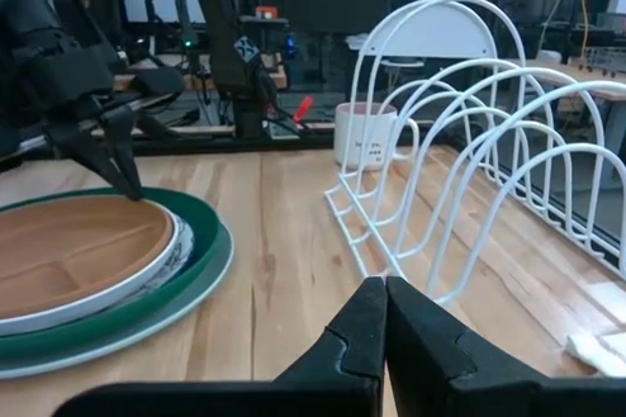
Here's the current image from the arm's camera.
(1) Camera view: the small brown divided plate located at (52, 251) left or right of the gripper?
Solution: Left
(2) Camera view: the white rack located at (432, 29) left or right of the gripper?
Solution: Right
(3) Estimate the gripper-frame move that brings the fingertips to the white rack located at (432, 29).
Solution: Right: 7.5 centimeters, up: 9.9 centimeters, forward: 42.2 centimeters
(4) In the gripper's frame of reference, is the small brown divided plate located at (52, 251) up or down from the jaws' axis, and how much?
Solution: Down: 9.2 centimeters
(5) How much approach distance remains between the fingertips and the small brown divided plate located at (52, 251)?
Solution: Approx. 23.2 centimeters
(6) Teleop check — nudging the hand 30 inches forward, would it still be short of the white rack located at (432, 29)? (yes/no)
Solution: No
